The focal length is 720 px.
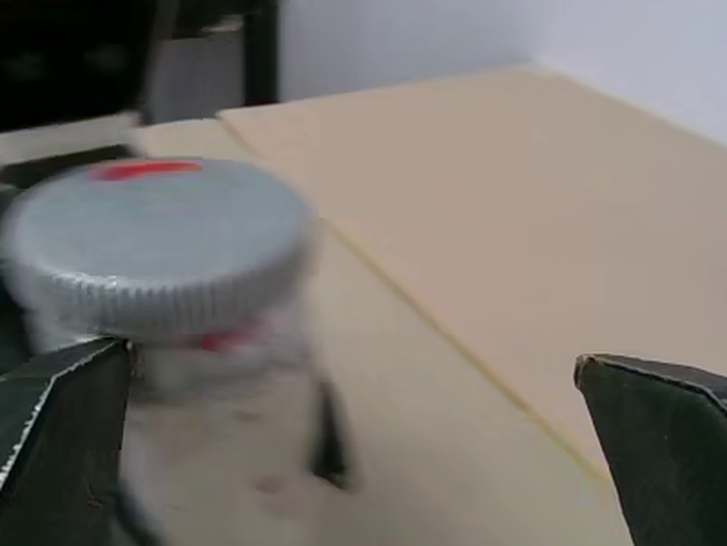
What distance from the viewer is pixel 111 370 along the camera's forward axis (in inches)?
3.38

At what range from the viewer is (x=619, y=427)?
0.094 metres

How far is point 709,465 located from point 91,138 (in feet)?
0.500

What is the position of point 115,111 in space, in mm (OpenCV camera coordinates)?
(-60, -39, 169)

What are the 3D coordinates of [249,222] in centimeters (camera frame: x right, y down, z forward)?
(-1.9, -0.8, 11.7)

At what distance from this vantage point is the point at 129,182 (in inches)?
5.49

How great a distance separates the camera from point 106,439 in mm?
84

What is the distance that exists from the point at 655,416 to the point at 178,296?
0.207ft

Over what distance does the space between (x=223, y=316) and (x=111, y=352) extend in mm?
21

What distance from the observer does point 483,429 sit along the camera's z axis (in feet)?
1.157

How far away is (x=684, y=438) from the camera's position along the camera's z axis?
0.260 ft

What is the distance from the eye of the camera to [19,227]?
12.1 centimetres

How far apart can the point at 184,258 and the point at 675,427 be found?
2.70 inches

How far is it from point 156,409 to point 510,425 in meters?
0.272

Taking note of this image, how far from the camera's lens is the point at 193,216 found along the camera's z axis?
4.68 inches

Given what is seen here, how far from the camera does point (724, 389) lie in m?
0.077

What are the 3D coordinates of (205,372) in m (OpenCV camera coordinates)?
(-0.025, 0.016, 0.110)
